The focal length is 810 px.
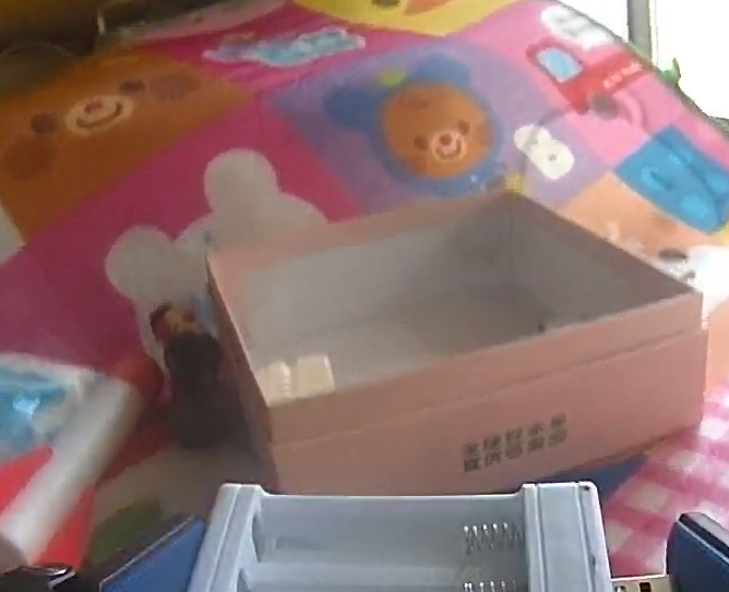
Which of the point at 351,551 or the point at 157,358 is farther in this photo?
the point at 157,358

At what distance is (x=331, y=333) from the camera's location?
494 mm

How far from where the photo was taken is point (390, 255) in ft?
1.635

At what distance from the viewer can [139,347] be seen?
19.36 inches

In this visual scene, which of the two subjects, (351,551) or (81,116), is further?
(81,116)

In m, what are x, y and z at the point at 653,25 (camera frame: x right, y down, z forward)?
(1.035, -0.999, 2.739)

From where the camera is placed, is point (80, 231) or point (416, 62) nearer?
point (80, 231)

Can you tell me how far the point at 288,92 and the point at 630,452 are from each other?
0.369 meters

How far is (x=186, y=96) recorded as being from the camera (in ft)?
1.893

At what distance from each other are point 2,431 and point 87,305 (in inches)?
5.77

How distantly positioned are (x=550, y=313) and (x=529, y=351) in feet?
0.571

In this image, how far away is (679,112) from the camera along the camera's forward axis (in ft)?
2.227

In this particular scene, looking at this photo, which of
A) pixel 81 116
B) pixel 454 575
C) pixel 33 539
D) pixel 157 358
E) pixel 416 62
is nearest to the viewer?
pixel 454 575

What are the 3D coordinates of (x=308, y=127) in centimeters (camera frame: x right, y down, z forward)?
(-4.1, -12.0, 57.1)

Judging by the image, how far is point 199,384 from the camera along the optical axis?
418 mm

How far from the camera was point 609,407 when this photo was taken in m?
0.338

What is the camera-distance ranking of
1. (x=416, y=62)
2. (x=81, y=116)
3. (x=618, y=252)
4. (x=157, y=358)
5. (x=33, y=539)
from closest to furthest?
(x=33, y=539), (x=618, y=252), (x=157, y=358), (x=81, y=116), (x=416, y=62)

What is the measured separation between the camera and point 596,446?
13.50 inches

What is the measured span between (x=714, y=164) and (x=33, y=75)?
2.845 feet

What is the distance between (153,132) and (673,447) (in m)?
0.397

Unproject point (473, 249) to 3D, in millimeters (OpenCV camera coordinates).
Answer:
(68, -30, 512)

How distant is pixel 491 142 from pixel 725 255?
0.193m

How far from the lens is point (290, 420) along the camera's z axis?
0.297 m
